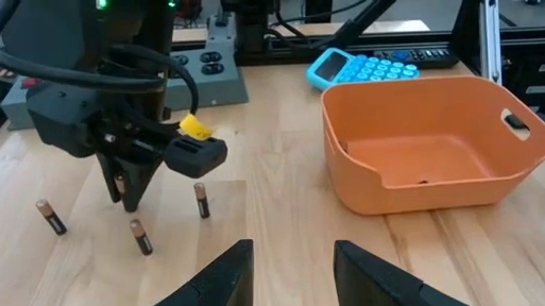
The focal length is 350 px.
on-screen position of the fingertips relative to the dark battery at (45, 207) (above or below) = Below
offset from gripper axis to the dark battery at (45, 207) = Left: 22.1 centimeters, down: 6.6 centimeters
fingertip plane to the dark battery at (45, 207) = 20.1 centimeters
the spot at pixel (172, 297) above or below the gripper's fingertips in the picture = Below
